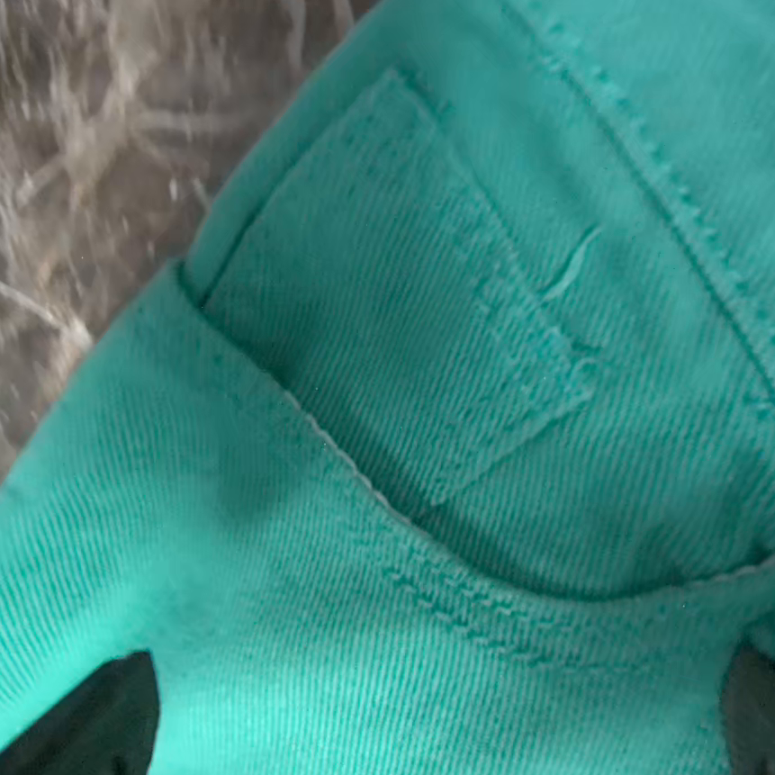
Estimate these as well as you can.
**Judging by the image, how wide do you think the sewn patch pocket located at 372,293 is?
(a) 25.0 inches (b) 2.5 inches (c) 11.6 inches (d) 5.4 inches**
b

**What's the depth of the sewn patch pocket located at 372,293 in this frame?
(a) 4.3 inches (b) 20.7 inches (c) 7.2 inches (d) 12.2 inches**
a

